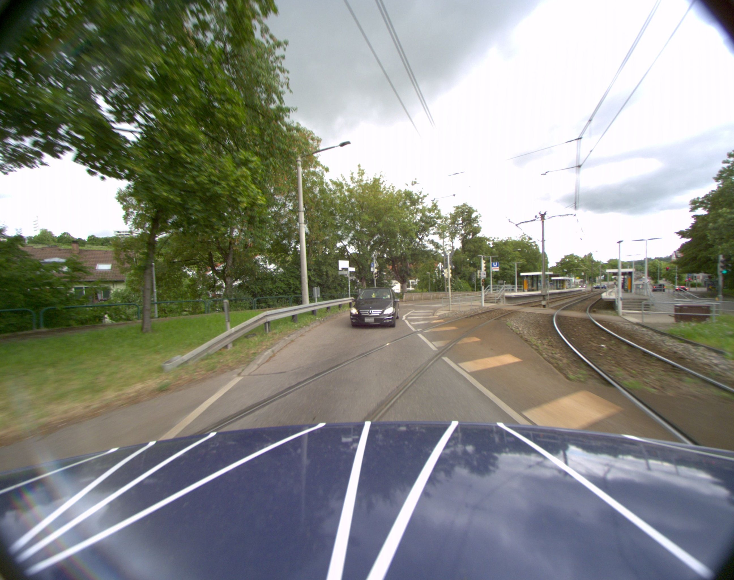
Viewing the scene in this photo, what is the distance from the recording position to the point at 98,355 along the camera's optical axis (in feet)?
19.6

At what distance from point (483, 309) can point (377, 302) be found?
11632mm

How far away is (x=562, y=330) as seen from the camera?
1004 cm

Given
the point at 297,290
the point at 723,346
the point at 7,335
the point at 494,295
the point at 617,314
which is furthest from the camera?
the point at 494,295

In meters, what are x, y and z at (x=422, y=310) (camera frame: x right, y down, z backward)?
(3.72, 1.19, -17.59)

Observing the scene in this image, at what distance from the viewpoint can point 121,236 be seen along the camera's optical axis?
609 inches

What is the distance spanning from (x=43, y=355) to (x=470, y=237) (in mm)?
46561

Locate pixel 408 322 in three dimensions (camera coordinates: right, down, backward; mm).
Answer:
(1835, 1345, -11909)

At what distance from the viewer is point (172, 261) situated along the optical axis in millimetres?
16942

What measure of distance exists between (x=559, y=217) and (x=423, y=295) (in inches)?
614

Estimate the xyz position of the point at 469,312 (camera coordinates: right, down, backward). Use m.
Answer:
(6.59, 1.26, -16.80)

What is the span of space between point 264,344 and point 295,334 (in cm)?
168

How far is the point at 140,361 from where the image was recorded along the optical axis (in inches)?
217

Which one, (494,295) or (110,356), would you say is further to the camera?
(494,295)

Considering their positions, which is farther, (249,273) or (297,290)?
(297,290)

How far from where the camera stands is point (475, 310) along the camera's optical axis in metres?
17.8

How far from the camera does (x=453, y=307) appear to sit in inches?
767

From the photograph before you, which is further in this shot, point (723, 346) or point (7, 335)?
point (7, 335)

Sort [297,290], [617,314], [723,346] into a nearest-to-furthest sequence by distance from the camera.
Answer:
[723,346], [617,314], [297,290]

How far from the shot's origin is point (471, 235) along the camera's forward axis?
4285 centimetres

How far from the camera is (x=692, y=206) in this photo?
34181 millimetres

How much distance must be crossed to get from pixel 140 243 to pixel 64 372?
49.4 ft

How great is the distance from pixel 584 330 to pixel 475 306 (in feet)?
33.2
